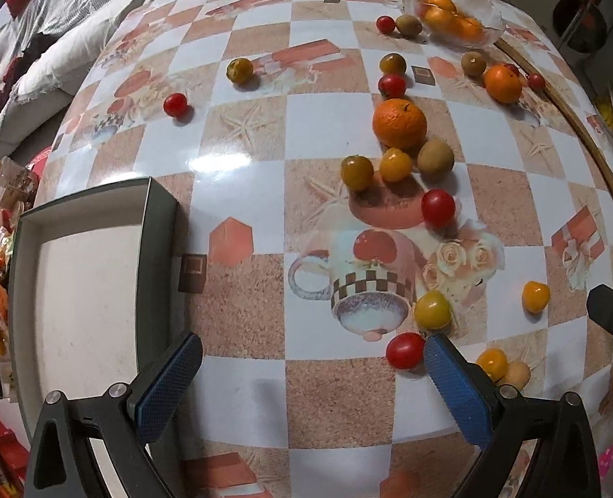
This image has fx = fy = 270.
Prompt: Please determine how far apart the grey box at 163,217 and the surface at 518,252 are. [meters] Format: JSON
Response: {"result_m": 0.246}

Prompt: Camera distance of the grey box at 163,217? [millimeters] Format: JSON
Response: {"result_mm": 153}

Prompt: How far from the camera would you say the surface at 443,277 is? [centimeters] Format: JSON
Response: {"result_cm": 15.0}

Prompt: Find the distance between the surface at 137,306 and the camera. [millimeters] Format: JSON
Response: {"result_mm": 120}

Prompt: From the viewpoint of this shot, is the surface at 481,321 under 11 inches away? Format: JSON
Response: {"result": true}

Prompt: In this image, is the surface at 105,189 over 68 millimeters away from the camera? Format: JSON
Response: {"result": true}

